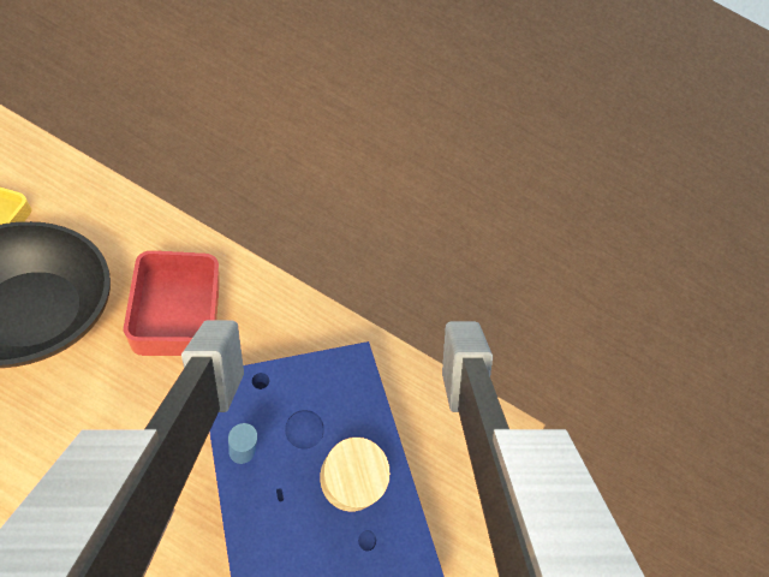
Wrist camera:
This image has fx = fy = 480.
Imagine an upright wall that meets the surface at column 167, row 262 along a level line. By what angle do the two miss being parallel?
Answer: 0 deg
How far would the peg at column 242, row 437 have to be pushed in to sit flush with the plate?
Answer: 3.6cm
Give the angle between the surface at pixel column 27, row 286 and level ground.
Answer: 0 deg
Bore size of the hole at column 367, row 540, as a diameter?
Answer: 1.2cm
